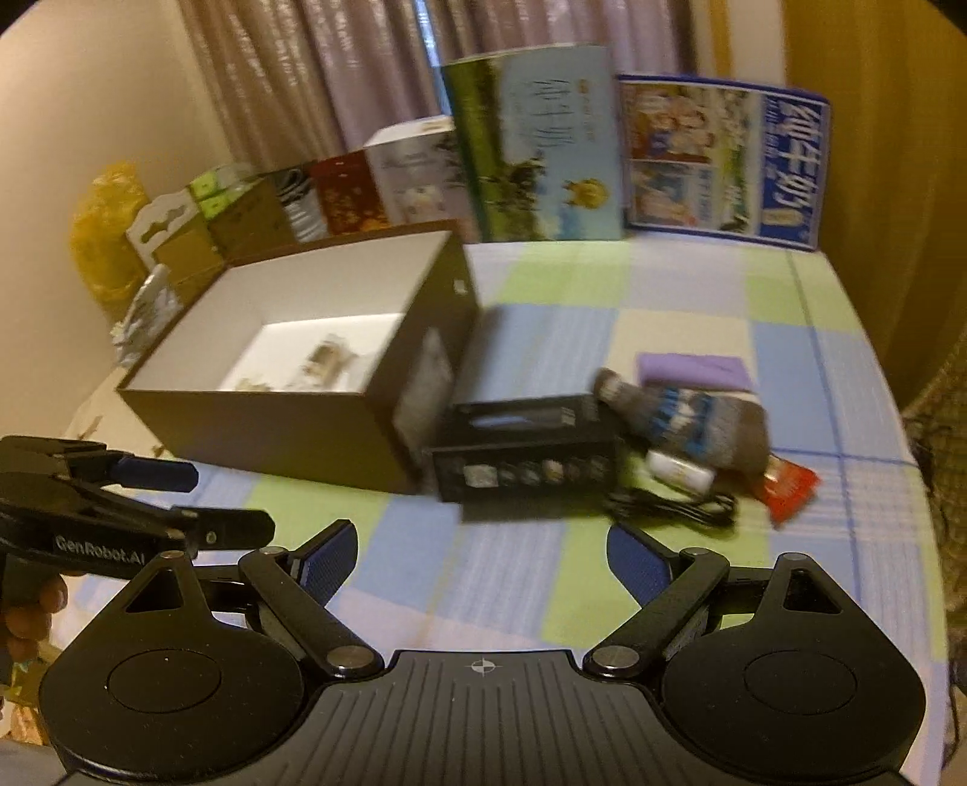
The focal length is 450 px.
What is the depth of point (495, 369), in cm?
43.8
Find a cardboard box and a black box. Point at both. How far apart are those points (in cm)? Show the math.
Cardboard box: pixel (394, 290), depth ≈ 50.5 cm
Black box: pixel (559, 446), depth ≈ 28.0 cm
Gap in the image plane ≈ 22.4 cm
Depth gap = 50.5 - 28.0 = 22.5 cm
Straight-line distance = √(gap in the image plane² + depth gap²) = √(22.4² + 22.5²) = 31.7 cm
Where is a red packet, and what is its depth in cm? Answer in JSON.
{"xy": [787, 487], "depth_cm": 26.4}
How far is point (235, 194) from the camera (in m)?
1.18
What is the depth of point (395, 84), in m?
1.22
